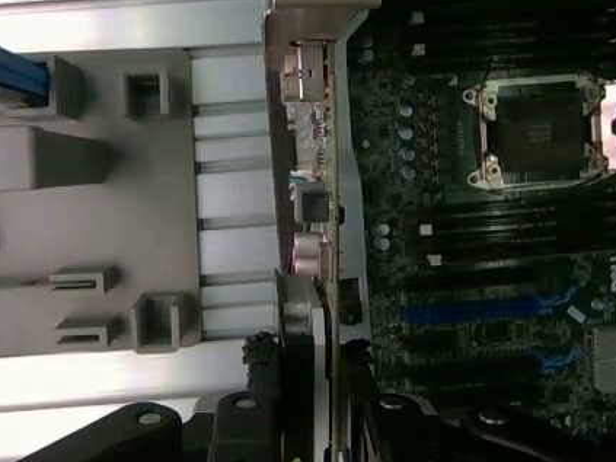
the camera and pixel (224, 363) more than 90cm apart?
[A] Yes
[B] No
[B]
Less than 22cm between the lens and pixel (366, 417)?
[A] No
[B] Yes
[B]
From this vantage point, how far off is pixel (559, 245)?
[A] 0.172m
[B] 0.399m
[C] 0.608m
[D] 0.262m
[B]
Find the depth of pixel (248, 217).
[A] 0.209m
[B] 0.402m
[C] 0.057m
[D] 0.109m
[B]
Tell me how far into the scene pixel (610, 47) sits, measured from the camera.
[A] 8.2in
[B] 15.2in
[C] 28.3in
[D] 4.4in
[B]
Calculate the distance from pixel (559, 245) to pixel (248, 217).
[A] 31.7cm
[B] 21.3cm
[B]
